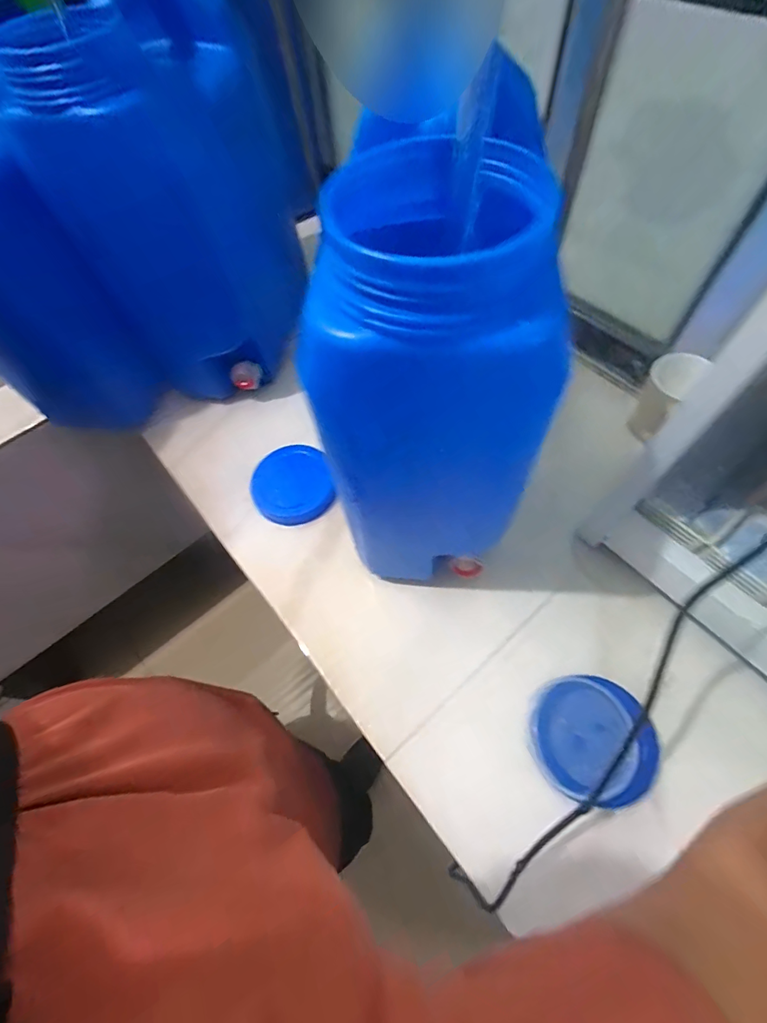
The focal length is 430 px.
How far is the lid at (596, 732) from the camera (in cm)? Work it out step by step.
Opposite edges: (600, 677), (600, 808)
Actual size: about 13.0 cm
Size in the image = 808 - 677 = 131 px
Depth = focal length * actual size / size in the image = 430 * 13.0 / 131 = 42.7 cm
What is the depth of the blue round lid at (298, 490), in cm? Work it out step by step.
Opposite edges: (250, 485), (335, 486)
Actual size: about 11.8 cm
Size in the image = sqrt((335 - 250)^2 + (486 - 485)^2) = 85 px
Depth = focal length * actual size / size in the image = 430 * 11.8 / 85 = 59.7 cm
